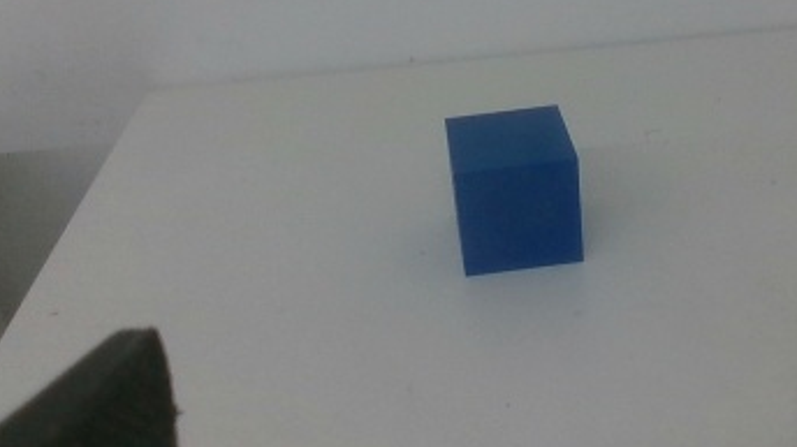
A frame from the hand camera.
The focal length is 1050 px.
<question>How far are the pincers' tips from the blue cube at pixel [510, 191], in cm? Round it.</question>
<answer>30cm</answer>
